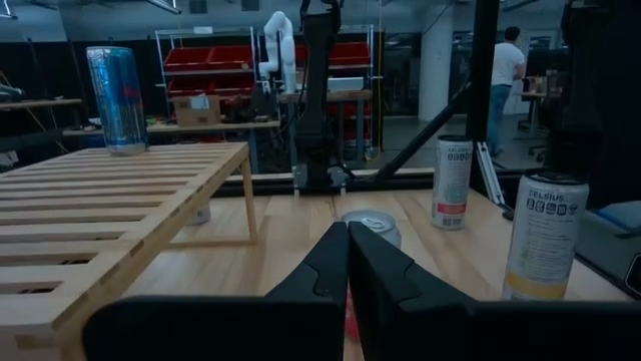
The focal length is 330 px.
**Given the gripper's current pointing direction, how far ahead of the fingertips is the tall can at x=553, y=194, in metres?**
~0.184m

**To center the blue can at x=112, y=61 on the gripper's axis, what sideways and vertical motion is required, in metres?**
Left: 0.279m, up: 0.062m

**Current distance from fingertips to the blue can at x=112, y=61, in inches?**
~17.5in

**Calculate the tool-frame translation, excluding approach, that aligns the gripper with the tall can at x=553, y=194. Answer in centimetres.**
Right: 20.6cm, down: 5.6cm

